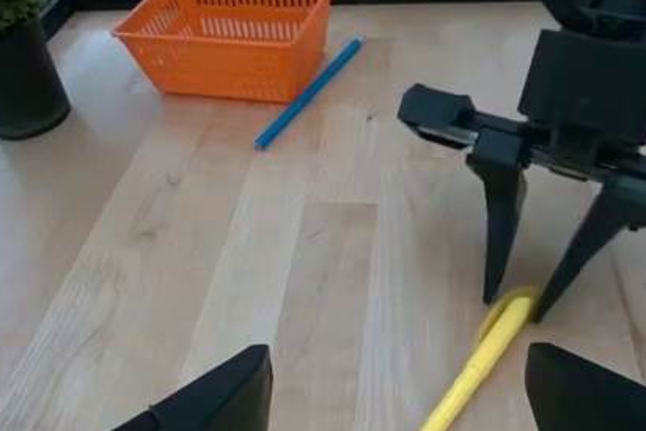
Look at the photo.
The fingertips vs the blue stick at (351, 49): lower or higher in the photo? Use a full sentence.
In the photo, the fingertips appear lower than the blue stick at (351, 49).
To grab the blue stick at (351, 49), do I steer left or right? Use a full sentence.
With the gripper as reference, the blue stick at (351, 49) sits to the left.
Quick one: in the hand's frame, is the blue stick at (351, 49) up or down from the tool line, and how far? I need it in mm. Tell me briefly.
It's 95 millimeters up.
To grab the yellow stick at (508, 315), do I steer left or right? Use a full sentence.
With the gripper as reference, the yellow stick at (508, 315) sits to the right.
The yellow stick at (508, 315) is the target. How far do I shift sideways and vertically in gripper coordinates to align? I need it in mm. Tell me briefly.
Move 69 millimeters right and 53 millimeters down.
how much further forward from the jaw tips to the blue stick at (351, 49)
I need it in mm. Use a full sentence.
Along the gripper's pointing direction, the blue stick at (351, 49) lies ahead of the fingertips by 399 millimeters.
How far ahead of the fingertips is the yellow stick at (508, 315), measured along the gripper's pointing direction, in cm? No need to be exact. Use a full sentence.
To be level with the yellow stick at (508, 315), the gripper must still advance 15 centimeters.
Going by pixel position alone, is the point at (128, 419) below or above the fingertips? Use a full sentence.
In the picture, the point at (128, 419) is below the fingertips.
